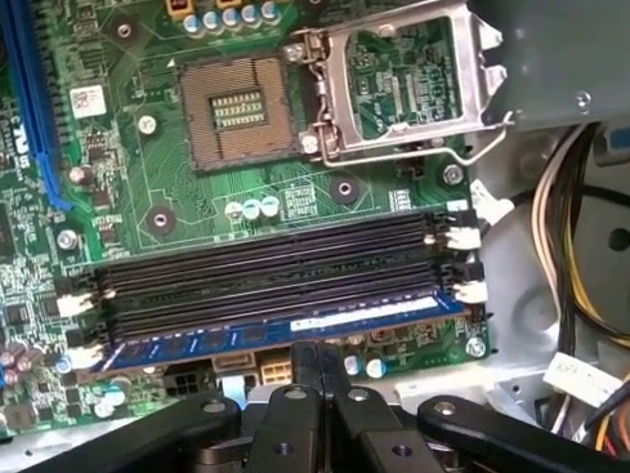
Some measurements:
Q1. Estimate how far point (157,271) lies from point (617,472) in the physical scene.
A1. roughly 6.2 inches

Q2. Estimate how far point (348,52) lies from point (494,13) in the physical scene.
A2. roughly 2.1 inches

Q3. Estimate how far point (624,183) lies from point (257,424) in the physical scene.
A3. roughly 7.4 inches

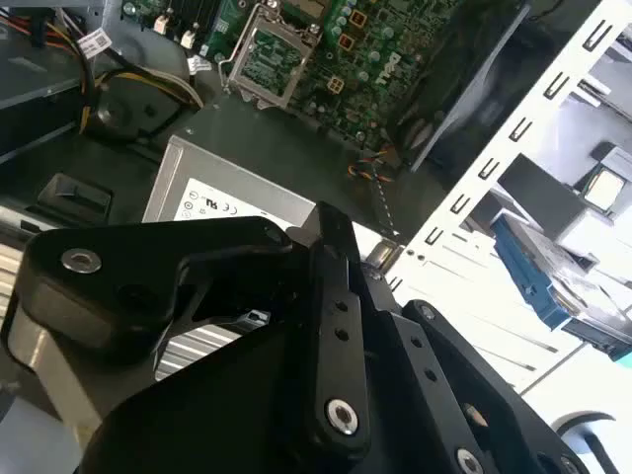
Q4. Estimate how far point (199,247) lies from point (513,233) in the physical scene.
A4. roughly 12.6 inches

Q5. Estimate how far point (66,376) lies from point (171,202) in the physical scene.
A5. roughly 6.6 inches

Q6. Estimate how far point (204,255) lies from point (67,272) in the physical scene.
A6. roughly 1.1 inches

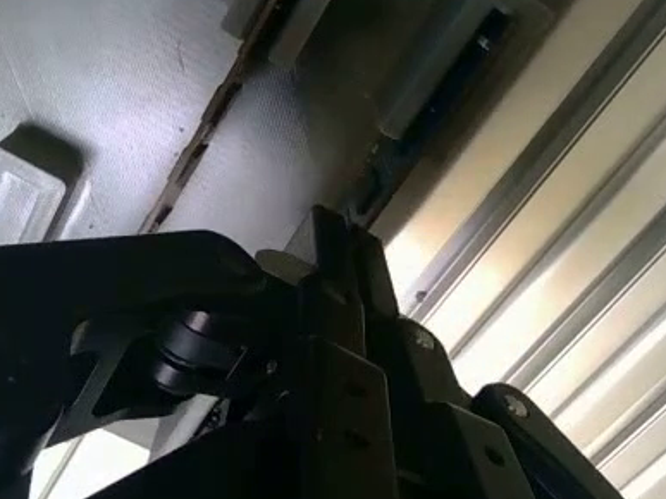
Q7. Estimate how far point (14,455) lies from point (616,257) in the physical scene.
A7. roughly 6.2 inches

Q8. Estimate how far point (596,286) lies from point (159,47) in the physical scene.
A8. roughly 5.0 inches

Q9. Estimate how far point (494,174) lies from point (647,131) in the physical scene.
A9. roughly 1.5 inches

